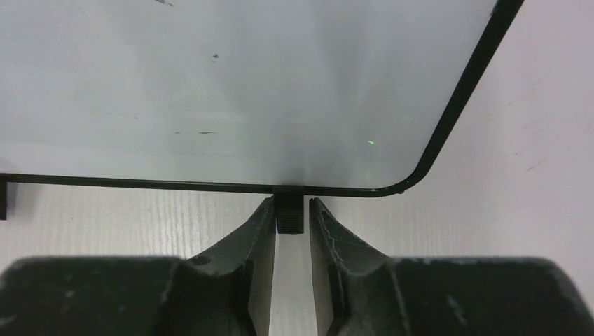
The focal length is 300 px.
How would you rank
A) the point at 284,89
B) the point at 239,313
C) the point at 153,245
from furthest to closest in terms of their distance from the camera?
the point at 153,245, the point at 284,89, the point at 239,313

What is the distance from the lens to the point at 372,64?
8.7 cm

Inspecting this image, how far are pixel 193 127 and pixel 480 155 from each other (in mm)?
150

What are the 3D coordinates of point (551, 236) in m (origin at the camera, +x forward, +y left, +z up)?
(0.161, -0.138, -0.036)

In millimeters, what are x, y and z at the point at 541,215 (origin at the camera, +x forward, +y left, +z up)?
(163, -133, -25)

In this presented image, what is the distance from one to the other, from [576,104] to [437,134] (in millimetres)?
125

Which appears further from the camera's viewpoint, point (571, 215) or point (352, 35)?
point (571, 215)

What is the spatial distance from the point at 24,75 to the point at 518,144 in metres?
0.223

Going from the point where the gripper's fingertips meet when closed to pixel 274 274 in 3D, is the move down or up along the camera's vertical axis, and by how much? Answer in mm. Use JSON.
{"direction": "down", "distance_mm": 38}

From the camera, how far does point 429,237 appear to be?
0.161 m

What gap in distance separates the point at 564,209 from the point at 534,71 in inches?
3.10

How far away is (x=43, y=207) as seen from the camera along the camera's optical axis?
16.2 cm

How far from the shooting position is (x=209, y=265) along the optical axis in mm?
69

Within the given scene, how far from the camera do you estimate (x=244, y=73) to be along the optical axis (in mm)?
91

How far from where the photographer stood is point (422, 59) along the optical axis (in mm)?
85

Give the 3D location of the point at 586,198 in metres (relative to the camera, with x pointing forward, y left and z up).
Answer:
(0.164, -0.158, -0.016)

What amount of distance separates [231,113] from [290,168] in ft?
0.116

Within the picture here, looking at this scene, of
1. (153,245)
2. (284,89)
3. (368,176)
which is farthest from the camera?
(153,245)

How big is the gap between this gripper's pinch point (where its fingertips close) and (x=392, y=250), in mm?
60

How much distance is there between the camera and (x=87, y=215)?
6.37 inches

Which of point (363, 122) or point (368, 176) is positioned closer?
point (363, 122)

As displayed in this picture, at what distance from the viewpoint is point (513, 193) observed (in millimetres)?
164

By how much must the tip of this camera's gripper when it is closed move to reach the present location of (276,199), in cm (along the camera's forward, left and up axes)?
(-1.2, 0.7, 0.3)

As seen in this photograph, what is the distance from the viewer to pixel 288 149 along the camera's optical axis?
11.7 cm

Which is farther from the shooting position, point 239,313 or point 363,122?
point 363,122

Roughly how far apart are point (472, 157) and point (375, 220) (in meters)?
0.065

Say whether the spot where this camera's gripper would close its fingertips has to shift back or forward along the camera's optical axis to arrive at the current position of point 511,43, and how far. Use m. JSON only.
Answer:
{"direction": "forward", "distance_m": 0.022}
